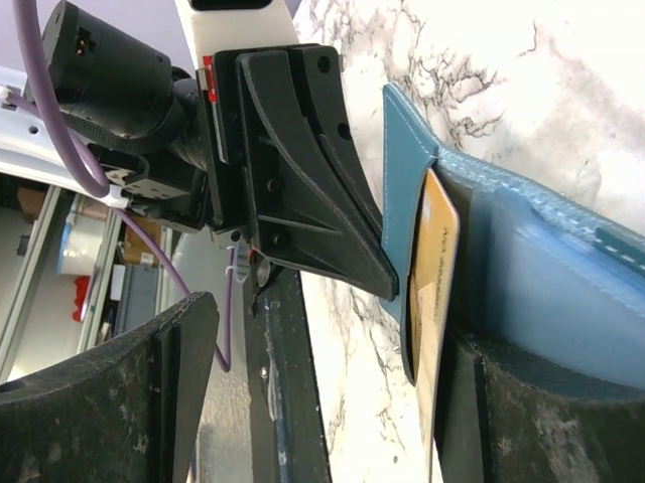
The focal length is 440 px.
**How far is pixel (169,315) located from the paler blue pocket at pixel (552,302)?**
94 millimetres

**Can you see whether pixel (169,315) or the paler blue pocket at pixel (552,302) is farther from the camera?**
Pixel (169,315)

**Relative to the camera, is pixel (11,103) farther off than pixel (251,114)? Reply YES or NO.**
YES

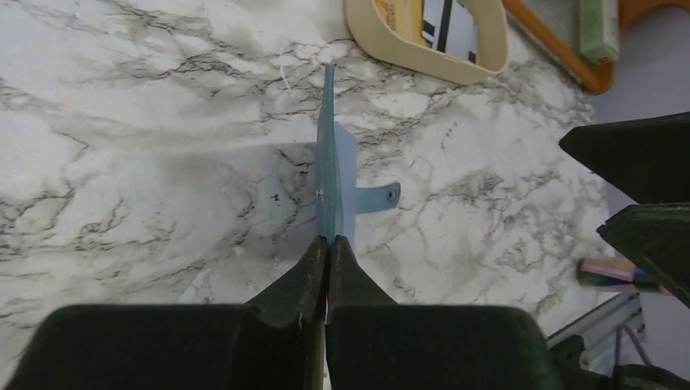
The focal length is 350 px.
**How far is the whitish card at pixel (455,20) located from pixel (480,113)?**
106 millimetres

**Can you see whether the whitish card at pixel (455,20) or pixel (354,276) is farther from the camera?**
The whitish card at pixel (455,20)

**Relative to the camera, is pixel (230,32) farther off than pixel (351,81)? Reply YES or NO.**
NO

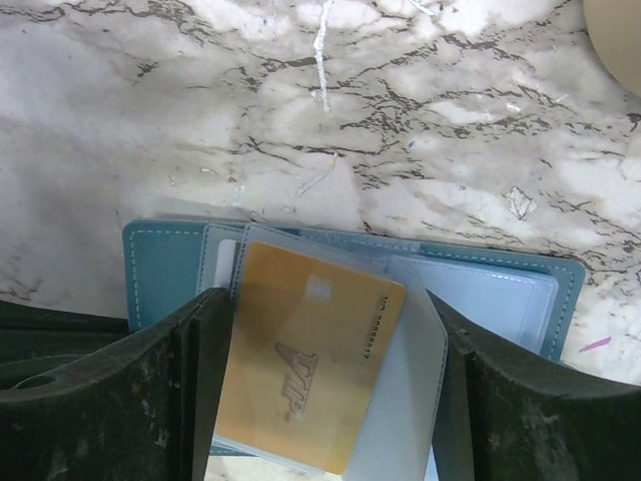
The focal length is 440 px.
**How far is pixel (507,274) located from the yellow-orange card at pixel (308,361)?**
77 millimetres

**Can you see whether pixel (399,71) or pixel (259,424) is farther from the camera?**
Pixel (259,424)

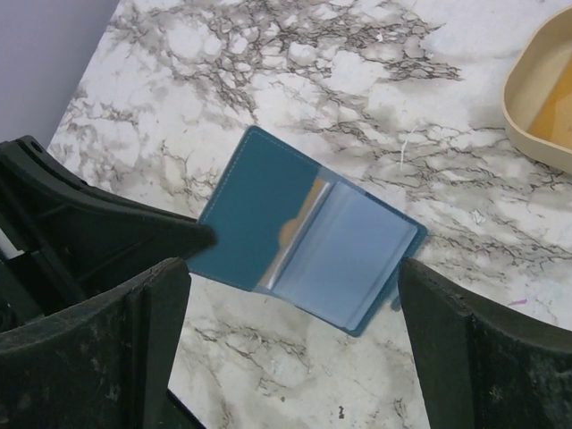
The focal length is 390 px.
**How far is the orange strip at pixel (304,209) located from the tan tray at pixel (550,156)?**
164 millimetres

